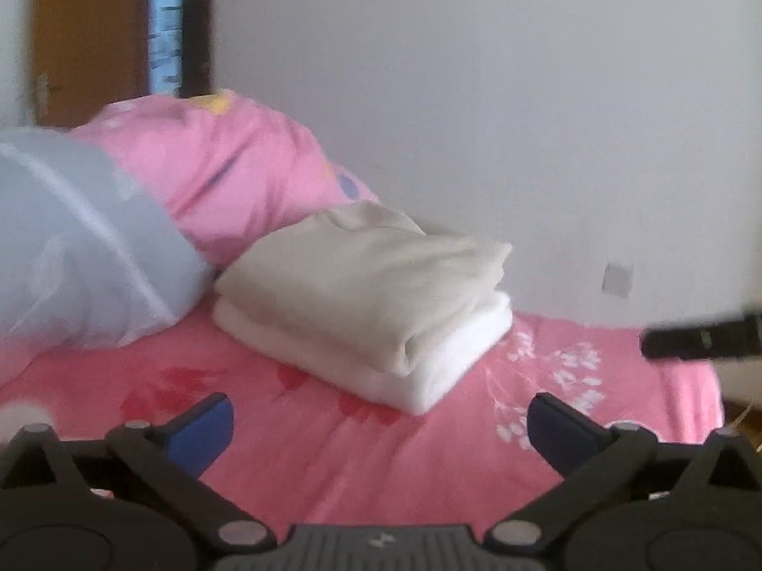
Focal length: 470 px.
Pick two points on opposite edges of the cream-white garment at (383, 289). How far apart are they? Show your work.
Real size ≈ 24.0 cm
Edges: (251, 247), (469, 316)
Apparent size = √((469 − 251)² + (316 − 247)²) = 229 px
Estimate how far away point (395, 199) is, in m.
1.498
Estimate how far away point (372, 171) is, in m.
1.509
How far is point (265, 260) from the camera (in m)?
0.466
